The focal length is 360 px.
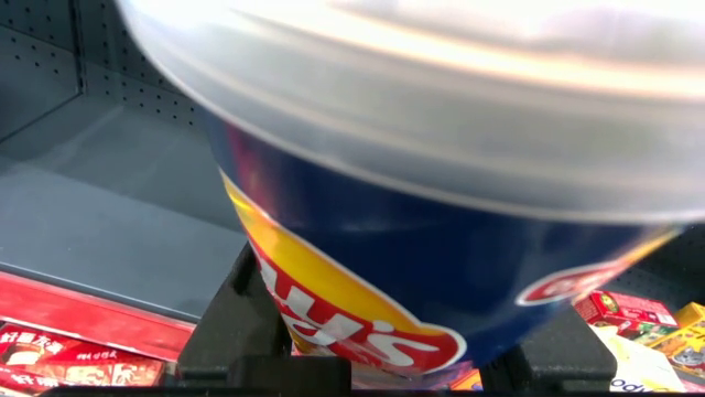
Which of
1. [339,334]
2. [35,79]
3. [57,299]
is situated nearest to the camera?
[339,334]

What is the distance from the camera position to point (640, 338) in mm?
473

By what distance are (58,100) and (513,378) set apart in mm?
576

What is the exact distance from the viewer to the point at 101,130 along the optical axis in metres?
0.45

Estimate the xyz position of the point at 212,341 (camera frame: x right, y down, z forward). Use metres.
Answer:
(-0.029, 0.030, 0.075)

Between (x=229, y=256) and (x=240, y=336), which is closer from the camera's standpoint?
(x=240, y=336)

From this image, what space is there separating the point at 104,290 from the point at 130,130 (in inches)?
9.42

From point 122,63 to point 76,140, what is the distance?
4.52 inches

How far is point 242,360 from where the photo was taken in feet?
0.22

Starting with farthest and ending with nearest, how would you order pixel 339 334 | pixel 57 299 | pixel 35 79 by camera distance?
pixel 35 79 → pixel 57 299 → pixel 339 334

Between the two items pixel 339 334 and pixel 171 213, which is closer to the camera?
pixel 339 334

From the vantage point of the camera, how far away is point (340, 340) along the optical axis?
6.8cm

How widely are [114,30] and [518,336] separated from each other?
21.18 inches

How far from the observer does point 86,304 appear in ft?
1.01

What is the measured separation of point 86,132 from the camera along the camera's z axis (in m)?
0.43

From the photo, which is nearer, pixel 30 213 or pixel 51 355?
pixel 30 213

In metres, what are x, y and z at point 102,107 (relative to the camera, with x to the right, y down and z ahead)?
(-0.330, -0.121, 0.477)

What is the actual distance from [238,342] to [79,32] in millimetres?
525

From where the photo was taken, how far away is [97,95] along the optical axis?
48.0 cm

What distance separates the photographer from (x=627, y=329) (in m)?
0.46

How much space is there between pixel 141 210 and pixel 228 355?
378mm

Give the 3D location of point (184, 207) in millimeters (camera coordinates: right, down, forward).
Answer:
(-191, 12, 415)

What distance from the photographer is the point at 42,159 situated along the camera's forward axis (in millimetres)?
386
